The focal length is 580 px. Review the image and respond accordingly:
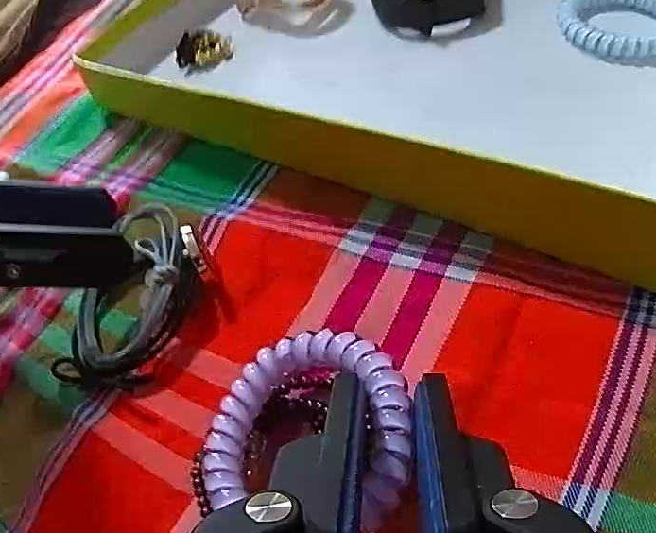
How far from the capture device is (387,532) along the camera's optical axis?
4.83 inches

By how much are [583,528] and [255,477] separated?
0.09 metres

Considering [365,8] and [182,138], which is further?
[365,8]

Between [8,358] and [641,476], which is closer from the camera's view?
[641,476]

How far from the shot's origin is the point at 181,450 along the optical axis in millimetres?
151

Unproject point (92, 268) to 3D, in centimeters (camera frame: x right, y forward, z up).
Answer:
(-7.3, 16.9, -0.1)

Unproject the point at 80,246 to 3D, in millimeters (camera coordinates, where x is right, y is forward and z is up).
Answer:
(-75, 165, 6)

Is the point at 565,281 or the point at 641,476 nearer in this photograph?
the point at 641,476

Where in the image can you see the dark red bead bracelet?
[237,464]

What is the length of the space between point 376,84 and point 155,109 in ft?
0.31

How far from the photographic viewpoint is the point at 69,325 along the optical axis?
19.4 cm

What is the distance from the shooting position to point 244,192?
8.11 inches

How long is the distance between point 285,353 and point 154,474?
5.3 centimetres

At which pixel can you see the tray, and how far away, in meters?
(388, 162), 0.161 meters

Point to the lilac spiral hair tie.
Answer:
[275,417]

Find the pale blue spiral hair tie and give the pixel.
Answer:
[625, 26]

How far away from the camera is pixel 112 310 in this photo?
0.19 m

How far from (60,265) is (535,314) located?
135 millimetres

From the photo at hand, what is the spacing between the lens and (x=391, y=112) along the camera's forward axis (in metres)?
0.21

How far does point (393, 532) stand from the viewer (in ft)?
0.40

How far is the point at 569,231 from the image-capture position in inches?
5.38

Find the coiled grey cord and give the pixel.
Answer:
[124, 313]
